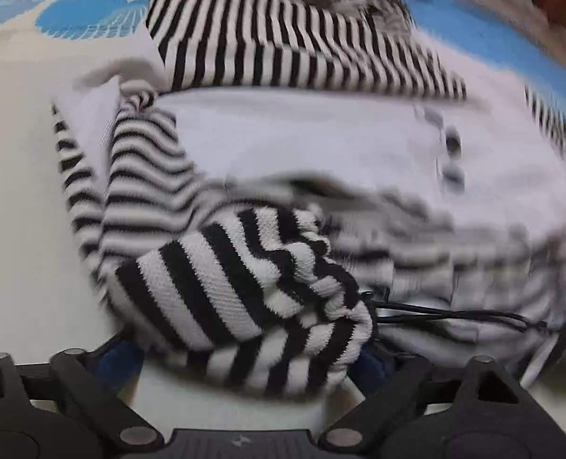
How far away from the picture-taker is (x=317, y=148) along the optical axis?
23.9 centimetres

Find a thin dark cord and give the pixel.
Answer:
[456, 316]

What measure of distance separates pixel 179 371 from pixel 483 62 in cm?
67.0

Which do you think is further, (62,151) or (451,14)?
(451,14)

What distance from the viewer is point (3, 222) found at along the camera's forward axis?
159 millimetres

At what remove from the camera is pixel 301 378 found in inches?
5.04

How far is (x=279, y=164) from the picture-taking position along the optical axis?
223 millimetres

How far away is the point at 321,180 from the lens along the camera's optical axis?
21.8 centimetres

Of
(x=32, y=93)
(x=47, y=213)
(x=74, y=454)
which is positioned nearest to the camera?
(x=74, y=454)

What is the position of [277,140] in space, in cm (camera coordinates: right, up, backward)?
(-0.3, 6.2, -23.6)

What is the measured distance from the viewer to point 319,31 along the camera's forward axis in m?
0.326

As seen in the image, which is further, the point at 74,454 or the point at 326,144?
the point at 326,144

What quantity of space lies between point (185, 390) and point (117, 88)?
0.231m

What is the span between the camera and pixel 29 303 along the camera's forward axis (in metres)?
0.139

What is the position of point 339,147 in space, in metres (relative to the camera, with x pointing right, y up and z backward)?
(0.041, 0.059, -0.244)

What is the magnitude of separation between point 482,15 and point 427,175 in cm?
105.9

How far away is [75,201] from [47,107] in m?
0.122

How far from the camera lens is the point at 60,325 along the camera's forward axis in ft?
0.453
